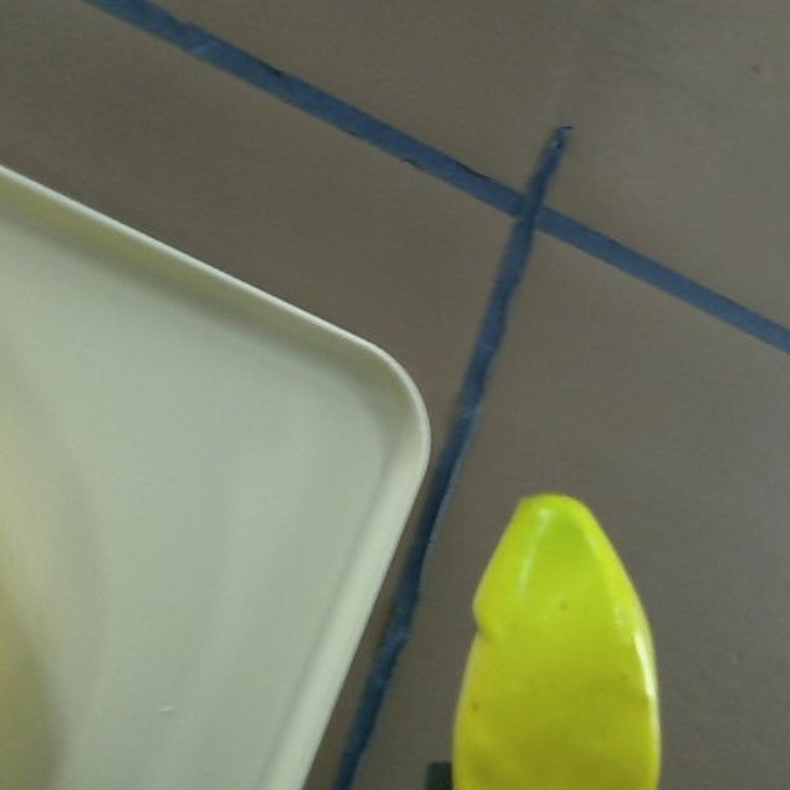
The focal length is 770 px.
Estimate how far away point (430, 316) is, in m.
0.28
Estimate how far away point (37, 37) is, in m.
0.24
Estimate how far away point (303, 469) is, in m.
0.26
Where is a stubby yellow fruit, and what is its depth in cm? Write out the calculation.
Position in the image: (558, 715)
Endpoints: (474, 642), (650, 642)
Span in the image = 650 - 474 = 176 px
Actual span: about 3.6 cm
Distance from the camera = focal length * actual span / span in the image = 770 * 3.6 / 176 = 15.8 cm
